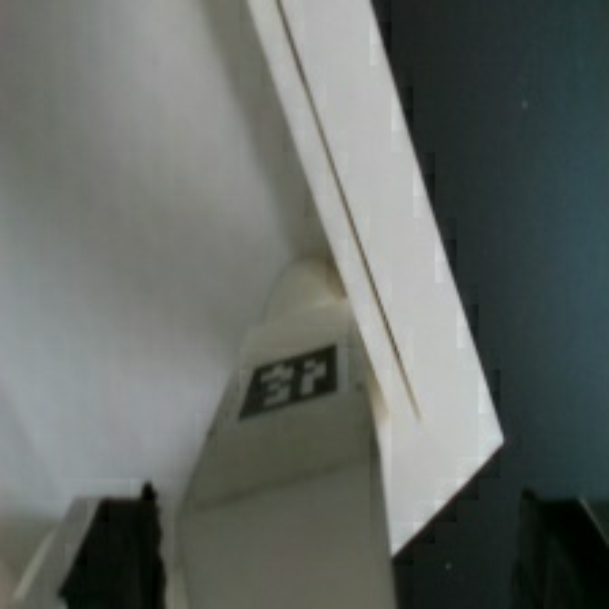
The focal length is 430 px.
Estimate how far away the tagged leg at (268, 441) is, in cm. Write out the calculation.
Physical span ~ 4.0 cm
Opposite edges: (204, 448), (375, 432)
Span in the image = sqrt((375 - 204)**2 + (448 - 432)**2) = 172 px
Distance = focal length * physical span / span in the image = 430 * 4.0 / 172 = 10.0 cm
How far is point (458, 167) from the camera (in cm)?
15.2
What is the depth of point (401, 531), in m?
0.144
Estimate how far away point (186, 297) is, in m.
0.155
